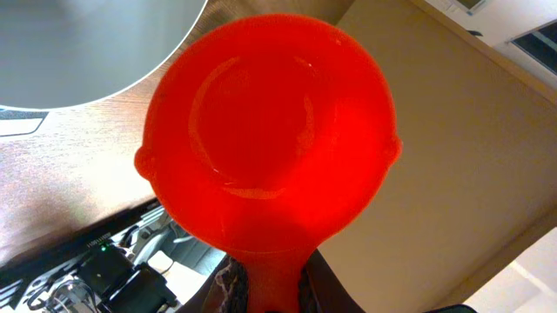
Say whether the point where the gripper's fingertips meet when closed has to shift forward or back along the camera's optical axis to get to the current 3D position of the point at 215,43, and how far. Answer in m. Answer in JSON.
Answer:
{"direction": "back", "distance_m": 0.019}

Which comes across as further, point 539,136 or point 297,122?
point 539,136

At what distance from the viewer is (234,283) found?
0.067 meters

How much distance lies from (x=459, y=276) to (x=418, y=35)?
28.78 inches

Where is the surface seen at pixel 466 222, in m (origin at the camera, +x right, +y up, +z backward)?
(0.556, -0.193, -0.829)

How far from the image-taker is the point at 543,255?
2.599 ft

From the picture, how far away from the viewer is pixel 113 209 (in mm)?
456

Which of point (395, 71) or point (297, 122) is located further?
point (395, 71)

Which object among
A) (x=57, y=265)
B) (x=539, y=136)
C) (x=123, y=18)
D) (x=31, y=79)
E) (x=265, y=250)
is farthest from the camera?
(x=539, y=136)

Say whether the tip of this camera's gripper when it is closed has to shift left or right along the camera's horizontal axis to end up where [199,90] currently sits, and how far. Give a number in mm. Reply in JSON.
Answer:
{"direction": "left", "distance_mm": 22}

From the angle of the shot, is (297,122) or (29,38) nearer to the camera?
(297,122)

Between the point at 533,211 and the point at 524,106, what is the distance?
297 millimetres

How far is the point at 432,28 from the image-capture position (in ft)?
2.551

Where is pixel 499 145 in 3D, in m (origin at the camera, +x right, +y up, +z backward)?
(0.616, 0.032, -0.783)

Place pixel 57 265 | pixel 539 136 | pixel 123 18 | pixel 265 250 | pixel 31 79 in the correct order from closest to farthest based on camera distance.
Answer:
1. pixel 265 250
2. pixel 31 79
3. pixel 123 18
4. pixel 57 265
5. pixel 539 136

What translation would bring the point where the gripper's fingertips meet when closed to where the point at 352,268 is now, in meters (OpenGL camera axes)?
(0.242, -0.334, -0.834)

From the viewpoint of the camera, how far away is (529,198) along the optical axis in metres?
0.782

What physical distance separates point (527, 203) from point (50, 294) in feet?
3.574

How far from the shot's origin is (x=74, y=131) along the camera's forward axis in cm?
26.1

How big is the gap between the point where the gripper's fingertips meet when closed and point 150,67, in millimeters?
119

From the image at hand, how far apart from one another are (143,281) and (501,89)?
95.7 centimetres

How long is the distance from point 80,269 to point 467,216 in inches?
37.24

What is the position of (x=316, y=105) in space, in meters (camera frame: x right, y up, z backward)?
(0.012, 0.016, -0.088)

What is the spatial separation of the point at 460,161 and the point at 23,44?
3.082ft

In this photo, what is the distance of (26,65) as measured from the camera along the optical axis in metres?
0.116

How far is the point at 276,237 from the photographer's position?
85 millimetres

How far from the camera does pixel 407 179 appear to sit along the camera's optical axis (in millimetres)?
848
